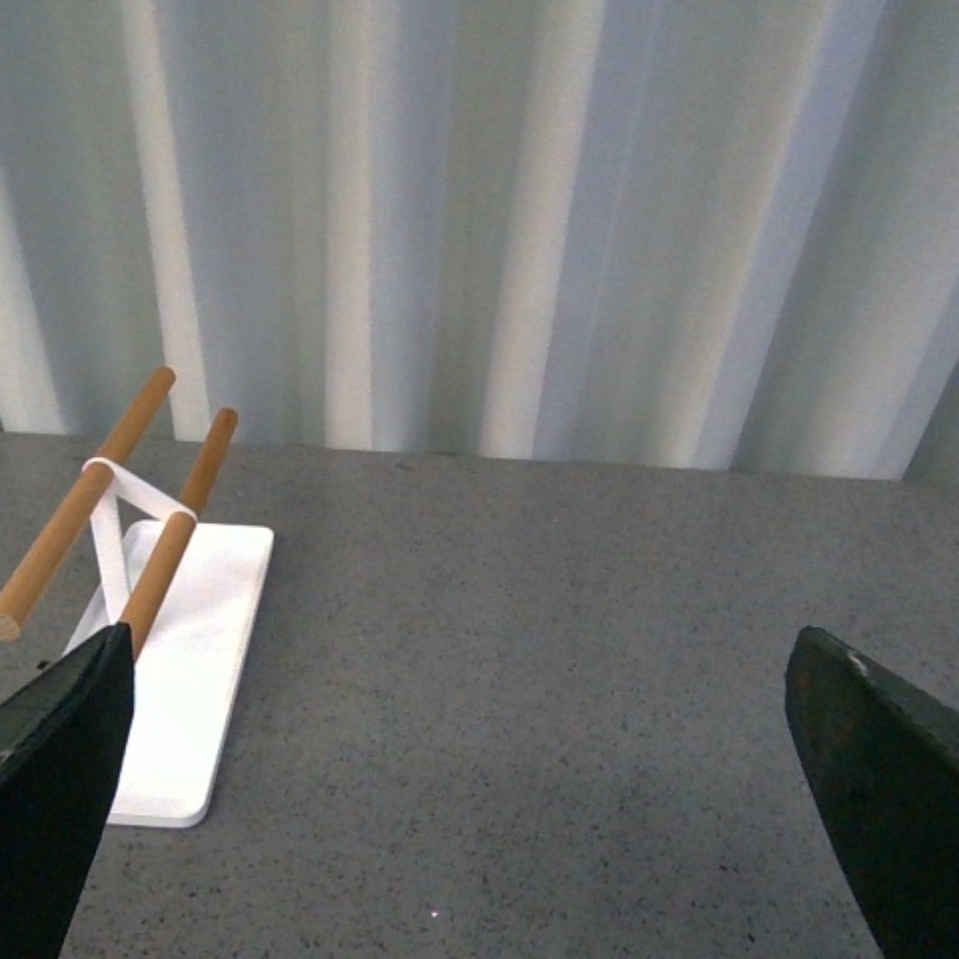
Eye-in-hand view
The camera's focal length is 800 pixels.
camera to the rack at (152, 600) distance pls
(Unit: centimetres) 34.9
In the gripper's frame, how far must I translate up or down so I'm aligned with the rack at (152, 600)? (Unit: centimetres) down 14.6
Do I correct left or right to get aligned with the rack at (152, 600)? left
